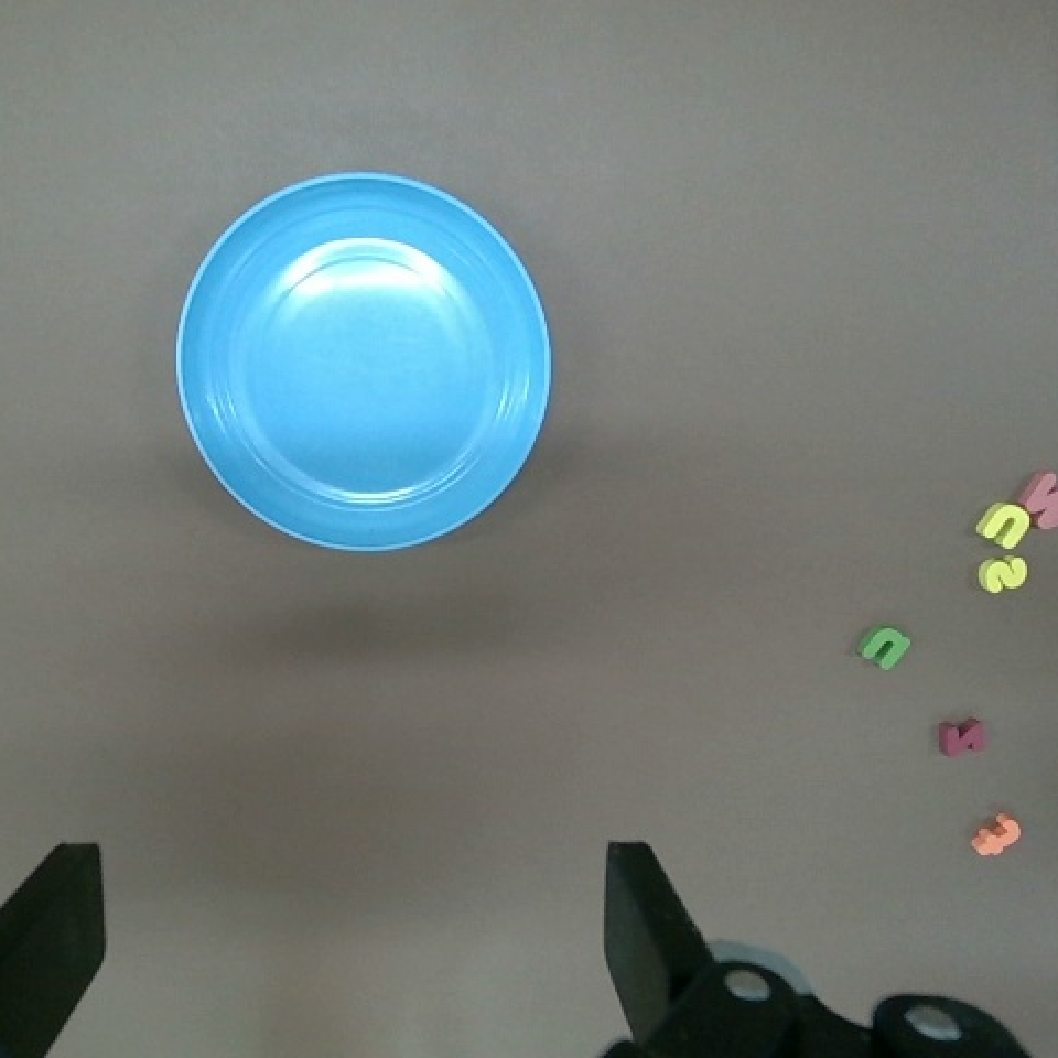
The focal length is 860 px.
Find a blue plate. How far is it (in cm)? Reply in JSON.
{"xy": [366, 342], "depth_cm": 46.6}
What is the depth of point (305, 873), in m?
0.564
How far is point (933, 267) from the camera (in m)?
0.468
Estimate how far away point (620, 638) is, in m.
0.523
